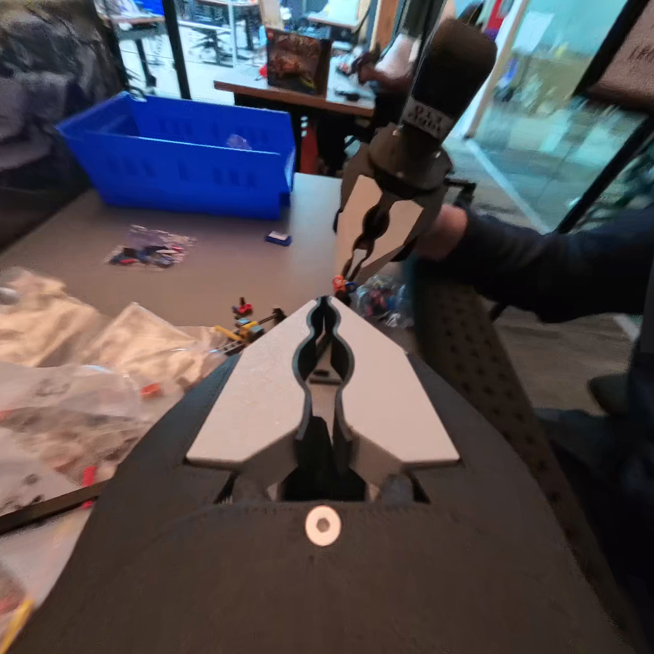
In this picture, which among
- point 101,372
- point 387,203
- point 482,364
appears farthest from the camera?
point 482,364

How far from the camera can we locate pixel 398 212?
0.24m

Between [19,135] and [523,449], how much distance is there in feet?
2.12

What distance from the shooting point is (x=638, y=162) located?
2.28m

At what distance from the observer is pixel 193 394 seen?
0.08 metres

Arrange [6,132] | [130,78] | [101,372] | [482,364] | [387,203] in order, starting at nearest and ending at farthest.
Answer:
1. [101,372]
2. [387,203]
3. [482,364]
4. [6,132]
5. [130,78]

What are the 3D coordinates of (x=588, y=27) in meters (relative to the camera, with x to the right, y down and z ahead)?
(2.556, -2.931, 2.801)

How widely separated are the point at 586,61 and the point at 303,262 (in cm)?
460.0

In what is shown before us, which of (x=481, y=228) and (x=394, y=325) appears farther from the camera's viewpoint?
(x=481, y=228)

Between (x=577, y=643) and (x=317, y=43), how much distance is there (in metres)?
1.72

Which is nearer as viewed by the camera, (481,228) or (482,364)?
(482,364)

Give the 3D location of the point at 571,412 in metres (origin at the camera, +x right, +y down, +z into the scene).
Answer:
(0.376, 0.130, 0.436)

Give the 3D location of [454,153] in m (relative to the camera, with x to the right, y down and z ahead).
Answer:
(1.483, -2.024, 3.318)

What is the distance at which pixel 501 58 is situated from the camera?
3269mm

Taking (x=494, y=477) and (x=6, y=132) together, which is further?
(x=6, y=132)

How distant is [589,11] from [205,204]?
15.000 feet

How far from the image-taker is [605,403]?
0.43 meters

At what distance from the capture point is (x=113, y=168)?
38.8 cm

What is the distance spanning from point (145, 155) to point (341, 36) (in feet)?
19.99

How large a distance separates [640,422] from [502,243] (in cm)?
24.2

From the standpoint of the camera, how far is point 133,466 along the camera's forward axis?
6.2cm

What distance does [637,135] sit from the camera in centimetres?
47.7

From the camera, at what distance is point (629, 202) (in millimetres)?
2455
